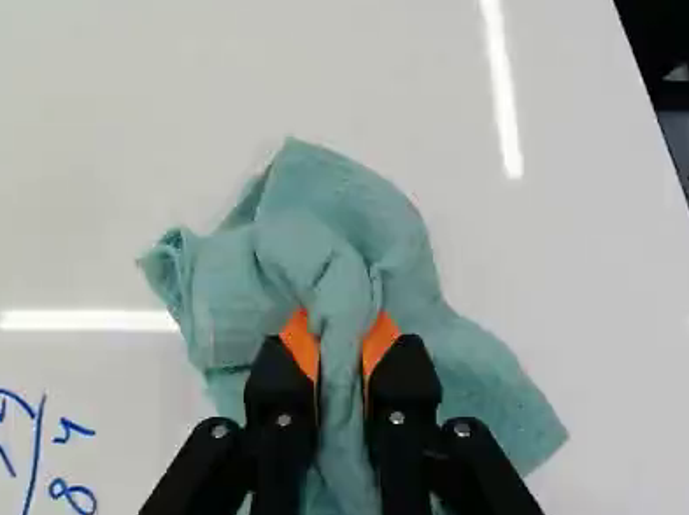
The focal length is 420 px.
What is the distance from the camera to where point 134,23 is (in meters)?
0.287

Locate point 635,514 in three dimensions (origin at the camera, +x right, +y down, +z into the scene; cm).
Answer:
(14.1, 12.5, 20.5)

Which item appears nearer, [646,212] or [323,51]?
[646,212]

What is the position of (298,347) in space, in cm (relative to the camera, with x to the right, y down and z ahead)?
(-1.5, 3.1, 14.2)

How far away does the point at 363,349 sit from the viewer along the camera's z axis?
14.2 centimetres

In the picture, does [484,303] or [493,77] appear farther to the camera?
[493,77]

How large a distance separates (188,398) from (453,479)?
0.145 meters

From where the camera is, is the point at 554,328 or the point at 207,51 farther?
the point at 207,51

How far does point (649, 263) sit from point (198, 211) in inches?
10.47

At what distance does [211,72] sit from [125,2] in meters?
0.092

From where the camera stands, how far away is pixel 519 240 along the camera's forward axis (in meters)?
0.248

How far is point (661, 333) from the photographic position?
0.769ft

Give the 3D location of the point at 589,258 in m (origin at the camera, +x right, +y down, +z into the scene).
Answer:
(0.143, 0.001, 0.247)

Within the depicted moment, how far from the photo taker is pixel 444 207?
0.253 meters

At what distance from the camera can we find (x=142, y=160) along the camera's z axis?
0.833 ft

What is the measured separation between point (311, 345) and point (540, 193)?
0.188 m

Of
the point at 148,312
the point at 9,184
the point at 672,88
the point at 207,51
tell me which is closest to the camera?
the point at 148,312

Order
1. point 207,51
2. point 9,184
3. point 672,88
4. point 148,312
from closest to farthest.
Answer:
point 148,312
point 9,184
point 207,51
point 672,88

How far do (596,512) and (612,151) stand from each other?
0.210 metres

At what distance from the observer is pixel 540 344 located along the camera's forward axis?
9.03 inches

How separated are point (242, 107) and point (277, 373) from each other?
200 millimetres

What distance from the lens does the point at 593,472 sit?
8.27 inches

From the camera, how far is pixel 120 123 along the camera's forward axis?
0.857 feet
